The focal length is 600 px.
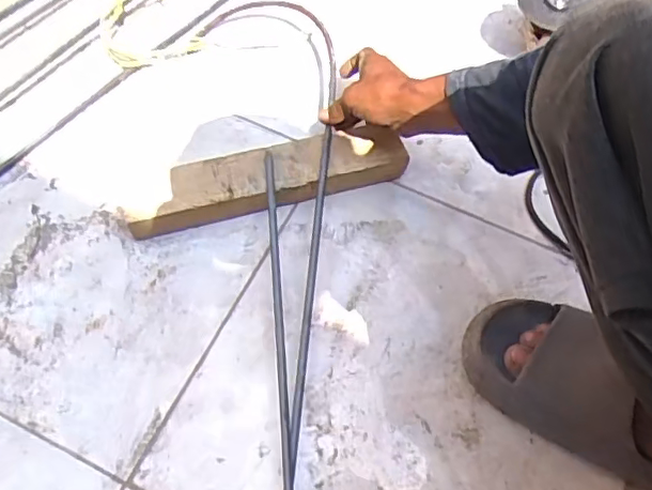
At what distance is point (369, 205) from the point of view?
0.666 metres

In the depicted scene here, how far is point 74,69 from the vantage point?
76.4cm

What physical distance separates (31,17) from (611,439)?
0.829 metres

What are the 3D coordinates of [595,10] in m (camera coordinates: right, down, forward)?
(0.134, -0.117, 0.300)

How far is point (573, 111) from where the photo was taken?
11.99 inches

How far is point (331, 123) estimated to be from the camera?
26.08 inches

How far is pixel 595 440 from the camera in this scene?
1.734ft

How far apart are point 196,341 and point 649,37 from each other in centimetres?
45.9

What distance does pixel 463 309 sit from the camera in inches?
24.56

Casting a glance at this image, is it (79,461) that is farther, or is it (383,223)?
(383,223)

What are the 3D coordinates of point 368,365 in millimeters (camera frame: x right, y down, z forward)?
(41, 116, 583)

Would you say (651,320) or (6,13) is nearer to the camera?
(651,320)

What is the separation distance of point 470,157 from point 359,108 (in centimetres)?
16.6

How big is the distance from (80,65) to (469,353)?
59.0 cm

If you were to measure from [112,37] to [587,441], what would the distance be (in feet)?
2.328

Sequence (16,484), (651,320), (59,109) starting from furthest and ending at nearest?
(59,109) > (16,484) > (651,320)

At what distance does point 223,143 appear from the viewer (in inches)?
28.01

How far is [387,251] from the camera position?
643mm

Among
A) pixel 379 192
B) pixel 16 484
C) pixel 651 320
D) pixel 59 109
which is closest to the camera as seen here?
pixel 651 320

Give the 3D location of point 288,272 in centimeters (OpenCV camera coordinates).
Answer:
(-3.9, 2.8, 62.8)

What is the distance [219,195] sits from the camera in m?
0.621

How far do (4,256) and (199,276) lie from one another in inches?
7.90
